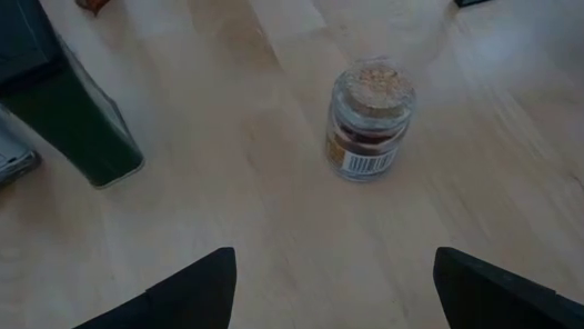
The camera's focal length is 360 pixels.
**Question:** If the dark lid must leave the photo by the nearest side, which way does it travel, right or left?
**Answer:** Left

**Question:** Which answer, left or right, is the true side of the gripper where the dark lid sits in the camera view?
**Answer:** Left

